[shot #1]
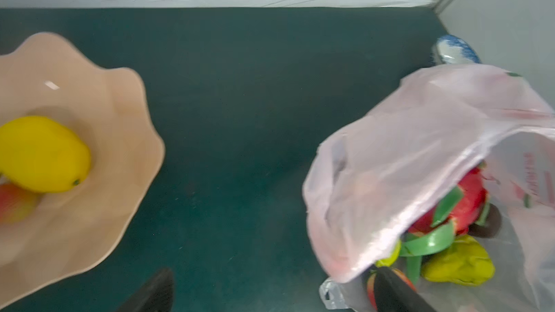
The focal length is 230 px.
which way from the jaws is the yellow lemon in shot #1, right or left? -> left
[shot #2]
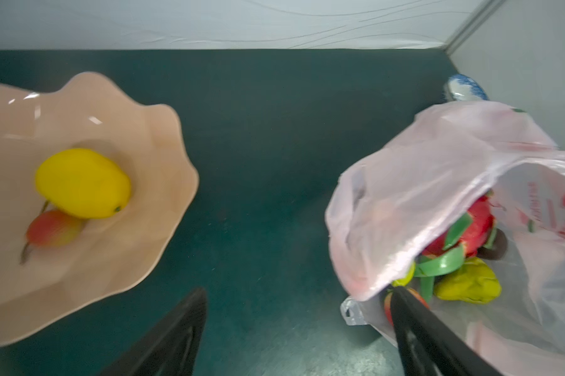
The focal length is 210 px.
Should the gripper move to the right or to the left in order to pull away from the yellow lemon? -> right
